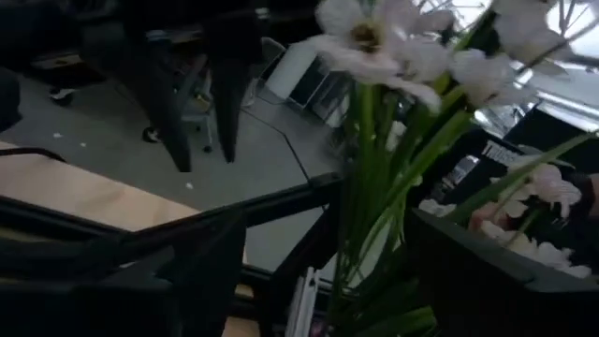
Input: Please report how much more distance separates the camera from pixel (133, 120) than from pixel (365, 56).
(A) 0.53 metres (B) 1.05 metres (C) 2.11 metres
Output: C
Input: Report the depth value at pixel (125, 123).
(A) 2.14 metres (B) 3.24 metres (C) 1.42 metres (D) 0.93 metres
Output: A
Input: Distance of pixel (66, 143) from the lens?
(A) 1.61 metres (B) 2.34 metres
Output: A
Input: Which of these two is further from the camera: pixel (157, 242), pixel (224, 183)?
(A) pixel (157, 242) (B) pixel (224, 183)
Output: B
Input: Judging from the image, how far is pixel (133, 120) from pixel (66, 143)?
(A) 0.40 metres (B) 0.66 metres
Output: B
Input: Could you estimate how far pixel (95, 98) is from the camera?
(A) 1.40 metres (B) 2.16 metres
Output: B
Input: distance from pixel (157, 242) to pixel (125, 123)?
(A) 1.03 metres (B) 2.21 metres
Output: B
